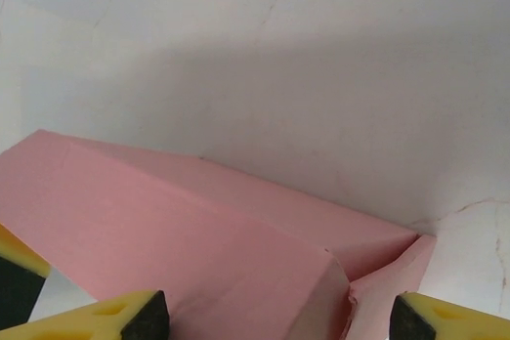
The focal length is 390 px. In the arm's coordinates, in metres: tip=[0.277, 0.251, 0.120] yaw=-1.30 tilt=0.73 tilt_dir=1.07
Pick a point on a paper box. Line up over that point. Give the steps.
Paper box: at (160, 233)
Going straight down, the gripper lands at: (280, 311)
Offset right in the image ≈ -0.042 m
Offset up in the image ≈ 0.017 m
Image right, in the arm's axes = (cos(yaw), sin(yaw)) = (cos(-1.30), sin(-1.30)) = (0.267, -0.964)
Image up, in the arm's axes = (-sin(yaw), cos(yaw)) = (0.964, 0.267)
Move = offset right × image right + offset up × image up = -0.042 × (0.267, -0.964) + 0.017 × (0.964, 0.267) = (0.005, 0.045) m
Goal = tip + move = (0.277, 0.251) + (0.005, 0.045) = (0.282, 0.296) m
Distance to move = √(0.005² + 0.045²) = 0.045 m
Lined up already (within 0.02 m)? 0.045 ≥ 0.02, so no
